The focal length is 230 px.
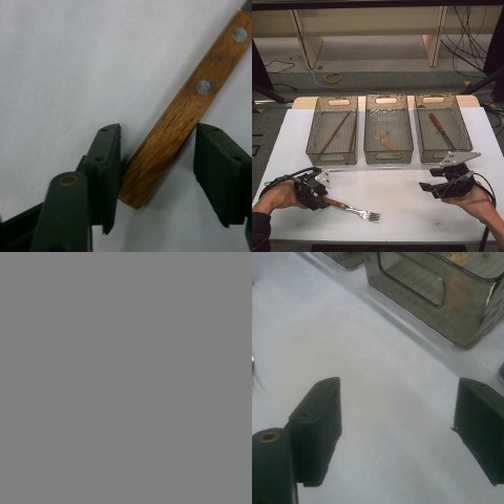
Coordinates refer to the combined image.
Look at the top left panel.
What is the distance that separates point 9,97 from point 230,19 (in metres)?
0.11

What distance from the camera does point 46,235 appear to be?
0.164ft

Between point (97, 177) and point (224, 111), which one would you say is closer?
point (97, 177)

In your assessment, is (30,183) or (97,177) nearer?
(97,177)

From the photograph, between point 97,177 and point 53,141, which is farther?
point 53,141

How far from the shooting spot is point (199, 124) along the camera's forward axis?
0.333 ft

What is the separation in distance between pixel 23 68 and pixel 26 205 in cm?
6.6

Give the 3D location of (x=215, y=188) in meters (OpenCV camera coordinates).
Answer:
(0.030, 0.021, 0.074)

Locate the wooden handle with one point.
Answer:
(185, 110)

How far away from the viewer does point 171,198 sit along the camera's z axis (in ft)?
0.35

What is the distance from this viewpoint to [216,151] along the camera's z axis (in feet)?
0.24

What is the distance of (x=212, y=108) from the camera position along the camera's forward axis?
0.11 metres

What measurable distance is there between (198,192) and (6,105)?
0.10m

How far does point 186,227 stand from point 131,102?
0.212 ft

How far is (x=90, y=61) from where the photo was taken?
0.11 meters

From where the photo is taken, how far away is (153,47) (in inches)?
4.26

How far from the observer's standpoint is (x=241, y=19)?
10.0 cm

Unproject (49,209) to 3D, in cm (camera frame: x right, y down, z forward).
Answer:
(-1.9, 2.1, 5.7)
